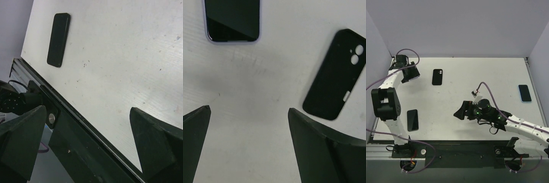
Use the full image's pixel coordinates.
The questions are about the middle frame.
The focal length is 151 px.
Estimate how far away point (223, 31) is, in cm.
20.1
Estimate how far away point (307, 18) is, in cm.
22.4
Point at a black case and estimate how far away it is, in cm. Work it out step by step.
Location: (338, 74)
Endpoints: (316, 116), (358, 34)
Size in the image = sqrt((358 - 316)^2 + (116 - 34)^2) = 92 px
Physical size ≈ 15.2 cm
Depth = focal length * physical size / size in the image = 151 * 15.2 / 92 = 24.9 cm
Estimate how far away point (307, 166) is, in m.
0.097
